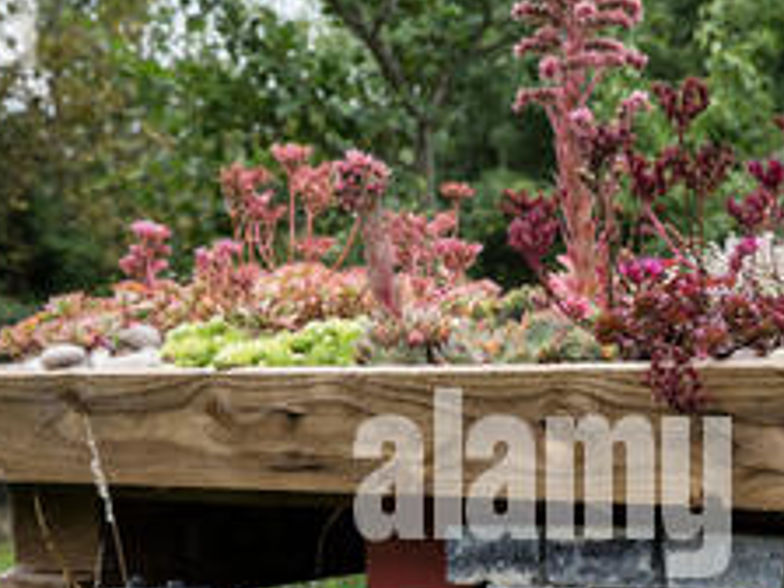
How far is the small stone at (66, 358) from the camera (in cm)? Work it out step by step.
Edges: (37, 359), (89, 356)
True span: about 10.8 cm
Apparent span = sqrt((89 - 37)^2 + (359 - 356)^2) = 52 px
Focal length: about 1770 px
Distance = focal length * true span / apparent span = 1770 * 10.8 / 52 = 367.6 cm
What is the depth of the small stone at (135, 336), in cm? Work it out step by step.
Edges: (114, 340), (161, 333)
True span: about 10.4 cm
Apparent span = sqrt((161 - 114)^2 + (340 - 333)^2) = 48 px
Distance = focal length * true span / apparent span = 1770 * 10.4 / 48 = 383.5 cm
